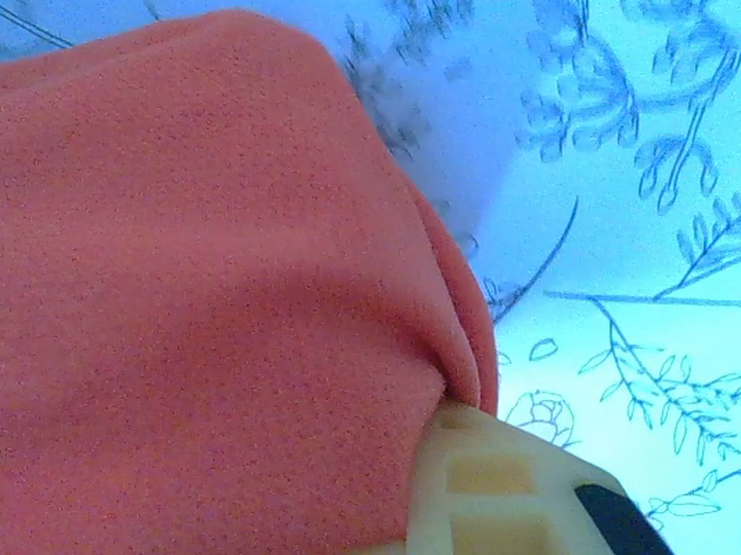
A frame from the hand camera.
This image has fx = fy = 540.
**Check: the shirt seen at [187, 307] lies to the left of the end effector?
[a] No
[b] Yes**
b

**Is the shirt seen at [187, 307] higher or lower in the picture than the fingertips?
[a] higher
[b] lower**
a

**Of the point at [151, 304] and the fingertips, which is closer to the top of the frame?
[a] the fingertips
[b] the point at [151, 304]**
b

